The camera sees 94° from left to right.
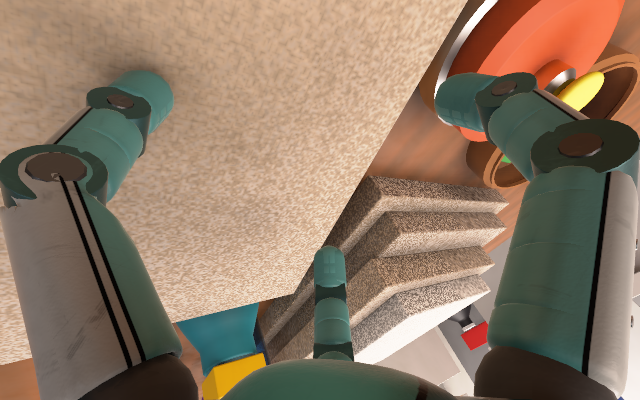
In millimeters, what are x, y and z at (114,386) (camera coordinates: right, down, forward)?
(-31, 28, 46)

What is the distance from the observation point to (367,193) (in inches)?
11.68

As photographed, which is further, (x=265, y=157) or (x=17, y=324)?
(x=17, y=324)

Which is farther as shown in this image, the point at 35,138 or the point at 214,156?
the point at 214,156

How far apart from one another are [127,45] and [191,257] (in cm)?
15.0

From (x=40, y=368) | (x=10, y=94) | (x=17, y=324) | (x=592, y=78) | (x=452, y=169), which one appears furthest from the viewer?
(x=452, y=169)

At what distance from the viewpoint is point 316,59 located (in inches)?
5.48

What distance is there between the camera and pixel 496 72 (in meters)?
0.169

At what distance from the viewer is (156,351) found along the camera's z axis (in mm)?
51

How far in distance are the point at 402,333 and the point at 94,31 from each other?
15.75 inches

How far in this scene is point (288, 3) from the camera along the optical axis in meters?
0.117

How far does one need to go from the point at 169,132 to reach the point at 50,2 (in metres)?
0.057

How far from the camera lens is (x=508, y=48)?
16.1cm

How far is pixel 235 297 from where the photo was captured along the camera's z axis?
0.297 meters

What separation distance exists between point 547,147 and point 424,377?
6.377 feet

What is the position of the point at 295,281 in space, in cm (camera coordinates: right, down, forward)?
(-2.7, 8.9, 32.5)

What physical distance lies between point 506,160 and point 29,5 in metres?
0.377

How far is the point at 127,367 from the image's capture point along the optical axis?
4.7cm

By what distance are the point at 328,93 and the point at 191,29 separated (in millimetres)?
70

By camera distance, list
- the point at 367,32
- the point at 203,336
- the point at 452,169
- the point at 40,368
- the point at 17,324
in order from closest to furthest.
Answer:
the point at 40,368, the point at 367,32, the point at 17,324, the point at 203,336, the point at 452,169

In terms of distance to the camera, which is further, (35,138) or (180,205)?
(180,205)

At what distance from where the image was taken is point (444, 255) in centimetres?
37.4

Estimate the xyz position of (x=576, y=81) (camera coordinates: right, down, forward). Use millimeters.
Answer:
(141, -65, 164)
